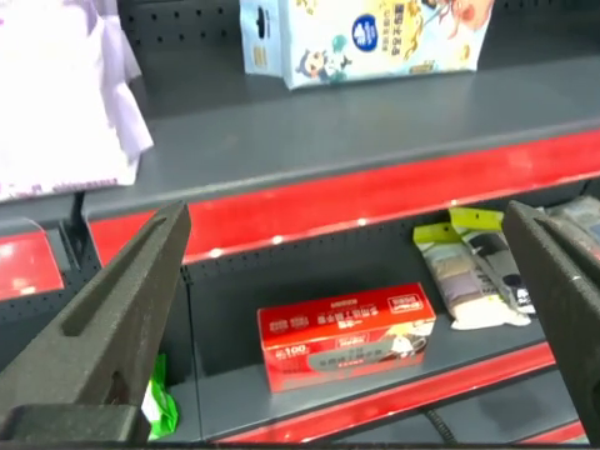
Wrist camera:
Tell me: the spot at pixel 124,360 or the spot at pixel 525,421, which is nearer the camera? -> spot at pixel 124,360
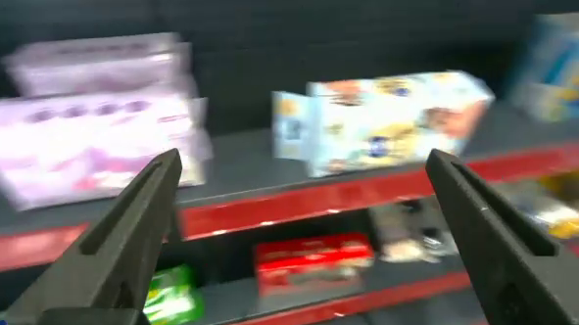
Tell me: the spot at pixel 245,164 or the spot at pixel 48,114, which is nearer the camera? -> spot at pixel 48,114
